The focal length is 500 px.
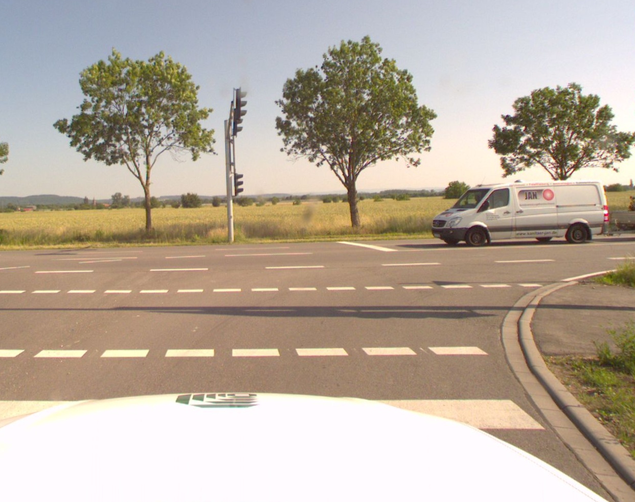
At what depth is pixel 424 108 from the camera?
110 ft

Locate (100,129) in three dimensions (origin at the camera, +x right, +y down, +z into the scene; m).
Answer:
(-13.71, -7.51, 28.89)

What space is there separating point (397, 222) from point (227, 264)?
991 inches

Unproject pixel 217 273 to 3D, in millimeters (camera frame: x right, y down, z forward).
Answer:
(-2428, 538, 11606)

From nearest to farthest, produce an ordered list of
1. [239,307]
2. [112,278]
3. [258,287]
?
[239,307]
[258,287]
[112,278]

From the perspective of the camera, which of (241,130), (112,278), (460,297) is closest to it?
(460,297)

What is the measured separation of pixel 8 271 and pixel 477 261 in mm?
12233

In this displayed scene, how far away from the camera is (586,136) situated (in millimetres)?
37234

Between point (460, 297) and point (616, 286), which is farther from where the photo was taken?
point (616, 286)

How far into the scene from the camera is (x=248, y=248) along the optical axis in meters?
20.0

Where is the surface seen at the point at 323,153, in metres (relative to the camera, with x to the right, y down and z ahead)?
(0.20, -6.54, 34.29)

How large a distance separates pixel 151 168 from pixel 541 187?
2243 cm

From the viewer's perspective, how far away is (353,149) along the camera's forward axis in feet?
118

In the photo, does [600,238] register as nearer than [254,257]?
No

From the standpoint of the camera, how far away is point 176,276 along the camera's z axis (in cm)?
1105

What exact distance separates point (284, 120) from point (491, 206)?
1949cm

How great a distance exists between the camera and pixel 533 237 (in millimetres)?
19891

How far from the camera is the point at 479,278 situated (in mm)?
10852

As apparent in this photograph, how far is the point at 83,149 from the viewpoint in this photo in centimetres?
2961

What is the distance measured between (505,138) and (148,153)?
24.9 metres

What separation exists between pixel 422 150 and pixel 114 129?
21123 mm

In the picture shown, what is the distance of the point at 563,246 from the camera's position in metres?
18.7

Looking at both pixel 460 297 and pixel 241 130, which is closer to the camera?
pixel 460 297
